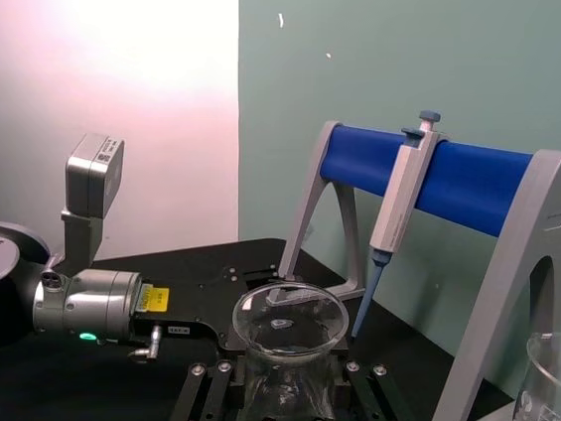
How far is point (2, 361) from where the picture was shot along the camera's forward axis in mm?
431

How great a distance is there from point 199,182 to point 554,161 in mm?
847

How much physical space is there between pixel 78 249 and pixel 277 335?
17.4 centimetres

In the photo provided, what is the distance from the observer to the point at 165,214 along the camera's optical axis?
1.017 meters

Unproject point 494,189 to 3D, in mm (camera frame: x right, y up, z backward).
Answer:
(173, 17, -320)

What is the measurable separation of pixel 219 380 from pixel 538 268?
0.304 meters

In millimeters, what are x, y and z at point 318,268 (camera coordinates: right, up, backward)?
(68, -106, -715)

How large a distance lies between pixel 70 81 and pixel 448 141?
0.811m

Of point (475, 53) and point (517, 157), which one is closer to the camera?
point (517, 157)

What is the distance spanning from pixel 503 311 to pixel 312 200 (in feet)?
0.901

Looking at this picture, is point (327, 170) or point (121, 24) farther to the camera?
point (121, 24)

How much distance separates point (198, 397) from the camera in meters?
0.128

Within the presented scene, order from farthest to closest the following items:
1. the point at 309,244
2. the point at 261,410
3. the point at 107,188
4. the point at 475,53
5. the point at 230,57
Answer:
the point at 230,57, the point at 309,244, the point at 475,53, the point at 107,188, the point at 261,410

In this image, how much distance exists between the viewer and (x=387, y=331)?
21.05 inches

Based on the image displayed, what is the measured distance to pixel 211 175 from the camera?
103.0cm

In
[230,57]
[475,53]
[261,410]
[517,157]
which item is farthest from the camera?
[230,57]

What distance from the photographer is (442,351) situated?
0.499 meters

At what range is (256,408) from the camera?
0.453 feet

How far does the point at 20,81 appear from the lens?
2.659 ft

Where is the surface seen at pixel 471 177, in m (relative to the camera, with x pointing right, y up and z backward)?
(0.163, 0.028, -0.338)

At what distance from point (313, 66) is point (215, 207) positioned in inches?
19.67

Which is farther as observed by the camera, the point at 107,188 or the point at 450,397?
the point at 450,397

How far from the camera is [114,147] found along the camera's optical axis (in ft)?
0.779
